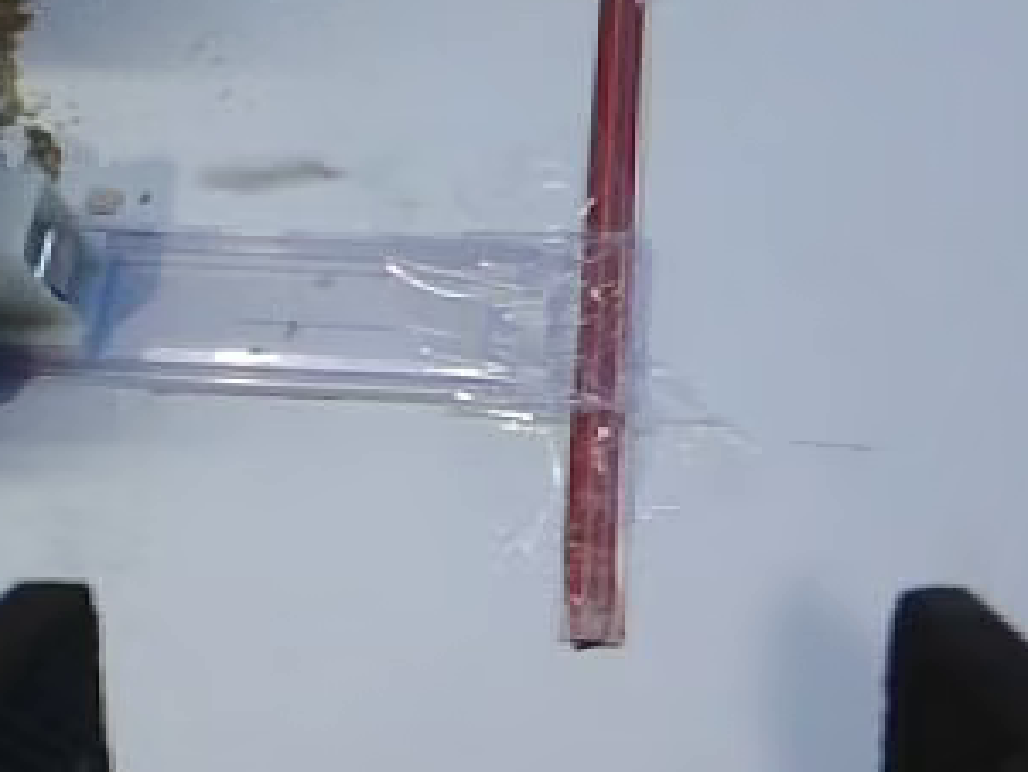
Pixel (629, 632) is 0.0 cm above the table.
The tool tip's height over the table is 19.8 cm.
